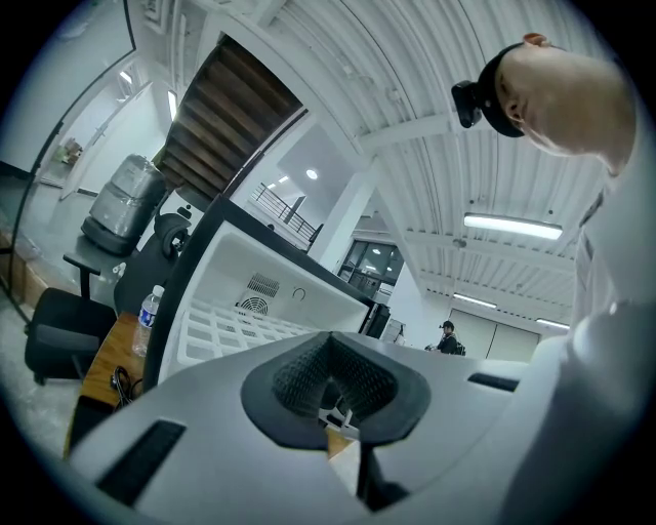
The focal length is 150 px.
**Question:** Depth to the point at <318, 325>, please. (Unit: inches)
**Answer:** Around 17.8 inches.

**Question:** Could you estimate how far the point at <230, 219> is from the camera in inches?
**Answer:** It's about 6.0 inches away.

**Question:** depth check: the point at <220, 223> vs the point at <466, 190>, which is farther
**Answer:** It would be the point at <466, 190>.

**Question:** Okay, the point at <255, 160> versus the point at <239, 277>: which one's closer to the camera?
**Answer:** It's the point at <239, 277>.

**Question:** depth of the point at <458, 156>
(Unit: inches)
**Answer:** Roughly 38.2 inches.

